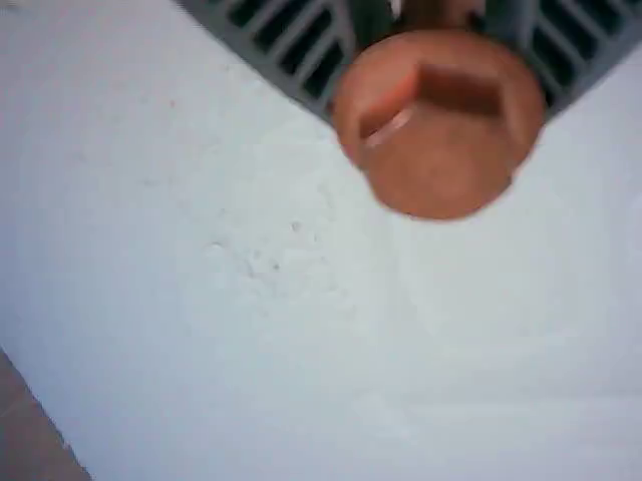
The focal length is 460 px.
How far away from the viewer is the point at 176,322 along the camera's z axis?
0.272 m

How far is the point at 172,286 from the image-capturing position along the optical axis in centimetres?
27.1

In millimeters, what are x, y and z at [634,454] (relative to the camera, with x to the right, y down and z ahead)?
(214, 145, 298)

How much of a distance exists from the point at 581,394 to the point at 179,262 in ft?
0.882

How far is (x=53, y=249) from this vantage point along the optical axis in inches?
10.36

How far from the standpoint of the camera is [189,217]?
0.267 m

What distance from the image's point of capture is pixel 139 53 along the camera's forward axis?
0.876ft

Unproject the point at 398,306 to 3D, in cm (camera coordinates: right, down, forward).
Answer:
(5.4, 4.3, 27.6)

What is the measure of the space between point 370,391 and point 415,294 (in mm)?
65

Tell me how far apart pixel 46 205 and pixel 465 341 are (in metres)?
0.259

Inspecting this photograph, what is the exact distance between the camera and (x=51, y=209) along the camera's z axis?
259 millimetres

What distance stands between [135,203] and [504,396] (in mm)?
252

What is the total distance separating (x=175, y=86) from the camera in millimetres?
270

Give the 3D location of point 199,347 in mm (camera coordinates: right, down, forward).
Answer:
(-66, 67, 273)

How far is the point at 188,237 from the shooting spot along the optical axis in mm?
269

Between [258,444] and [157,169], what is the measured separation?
0.175 m

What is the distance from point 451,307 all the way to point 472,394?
2.14 inches

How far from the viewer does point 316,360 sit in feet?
0.907
